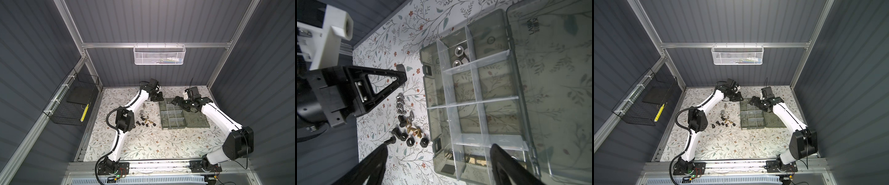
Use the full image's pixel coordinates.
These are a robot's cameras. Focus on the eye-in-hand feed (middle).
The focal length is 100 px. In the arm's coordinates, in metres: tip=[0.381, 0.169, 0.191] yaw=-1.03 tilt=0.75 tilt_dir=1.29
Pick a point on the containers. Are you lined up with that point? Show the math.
Containers: at (429, 99)
Spot straight below the gripper: (479, 116)
Offset right in the image ≈ -0.118 m
Offset up in the image ≈ 0.038 m
Image right, in the arm's axes = (cos(yaw), sin(yaw)) = (cos(-1.03), sin(-1.03)) = (0.515, -0.857)
Image up, in the arm's axes = (-sin(yaw), cos(yaw)) = (0.857, 0.515)
Move = offset right · image right + offset up · image up = -0.118 · (0.515, -0.857) + 0.038 · (0.857, 0.515) = (-0.028, 0.121) m
Target = tip + move = (0.381, 0.169) + (-0.028, 0.121) = (0.353, 0.290) m
Length of the move = √((-0.028)² + 0.121²) = 0.124 m
Lined up (within 0.02 m)? 0.124 ≥ 0.02, so no
